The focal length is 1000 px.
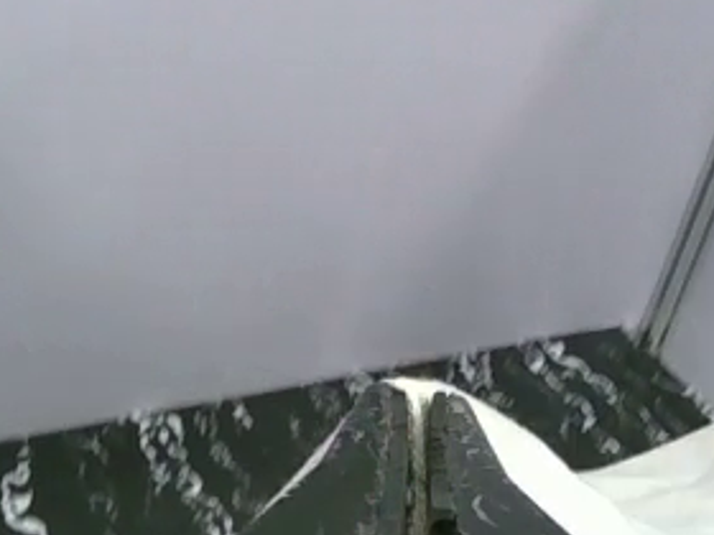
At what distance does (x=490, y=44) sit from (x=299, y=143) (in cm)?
19.5

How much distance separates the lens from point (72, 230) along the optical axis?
804mm

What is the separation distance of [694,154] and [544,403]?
332mm

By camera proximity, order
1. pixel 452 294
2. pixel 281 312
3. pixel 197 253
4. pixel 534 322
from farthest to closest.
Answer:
pixel 534 322 > pixel 452 294 > pixel 281 312 > pixel 197 253

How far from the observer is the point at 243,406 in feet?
3.211

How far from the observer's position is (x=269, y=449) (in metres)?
0.933

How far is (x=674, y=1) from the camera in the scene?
3.123 feet

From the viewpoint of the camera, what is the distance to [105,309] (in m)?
0.864

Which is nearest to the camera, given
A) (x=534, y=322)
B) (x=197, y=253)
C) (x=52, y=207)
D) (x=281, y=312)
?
(x=52, y=207)

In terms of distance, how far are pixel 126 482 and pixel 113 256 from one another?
0.198 m

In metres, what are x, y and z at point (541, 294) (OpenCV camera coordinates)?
(0.211, 0.030, 1.119)

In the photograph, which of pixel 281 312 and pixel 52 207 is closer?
pixel 52 207

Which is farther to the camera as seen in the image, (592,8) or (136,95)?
(592,8)

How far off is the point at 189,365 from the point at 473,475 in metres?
0.859

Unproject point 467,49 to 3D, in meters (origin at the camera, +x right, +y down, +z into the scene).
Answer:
(0.099, -0.192, 0.876)

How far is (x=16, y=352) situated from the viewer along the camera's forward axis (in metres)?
0.847

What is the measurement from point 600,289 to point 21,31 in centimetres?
72.3

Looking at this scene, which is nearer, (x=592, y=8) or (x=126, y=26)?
(x=126, y=26)

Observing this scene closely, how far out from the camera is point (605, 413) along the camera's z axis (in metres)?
1.059

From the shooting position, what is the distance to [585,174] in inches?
40.89

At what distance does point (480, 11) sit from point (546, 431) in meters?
0.434

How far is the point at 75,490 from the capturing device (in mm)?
855

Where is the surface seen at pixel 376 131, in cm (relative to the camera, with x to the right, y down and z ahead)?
(1.8, -12.0, 88.1)
